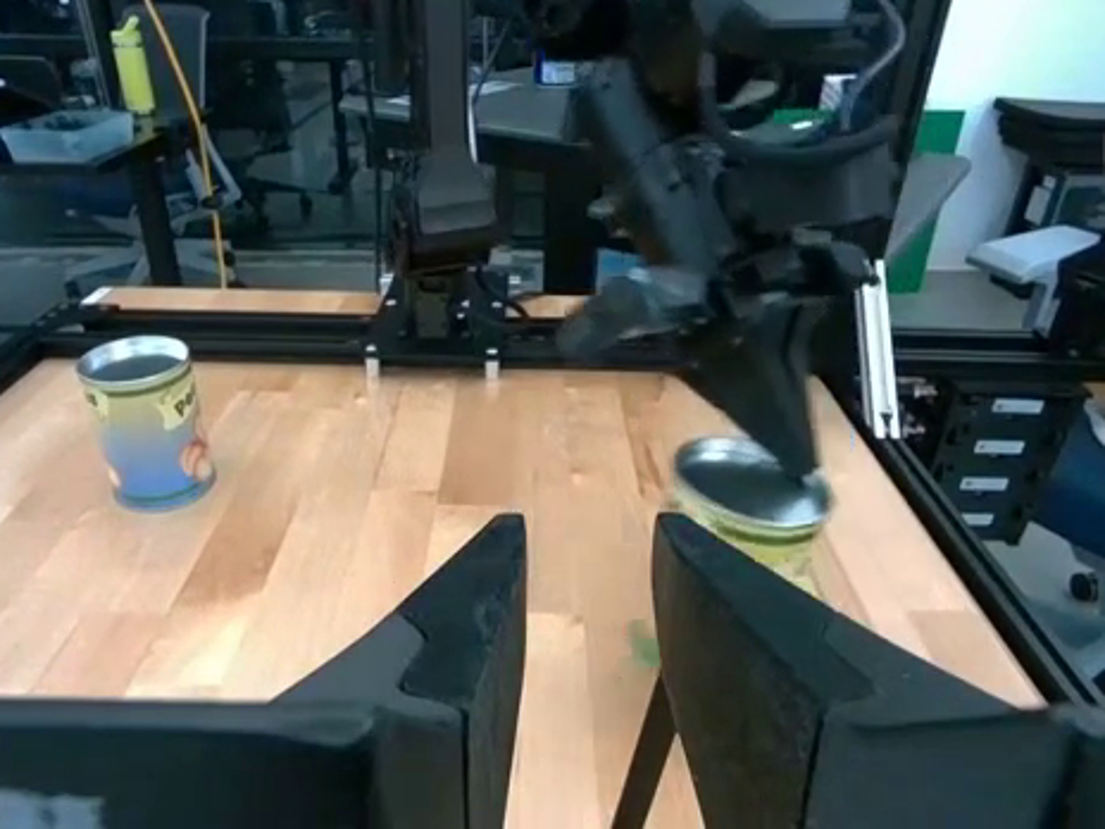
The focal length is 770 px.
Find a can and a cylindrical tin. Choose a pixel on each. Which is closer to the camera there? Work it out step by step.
Can: pixel (763, 508), depth ≈ 32.5 cm
Cylindrical tin: pixel (134, 368), depth ≈ 49.0 cm
Compare the depths: 32.5 < 49.0
Answer: can
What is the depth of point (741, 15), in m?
0.288
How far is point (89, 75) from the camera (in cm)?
315.8
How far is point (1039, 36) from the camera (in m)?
2.987
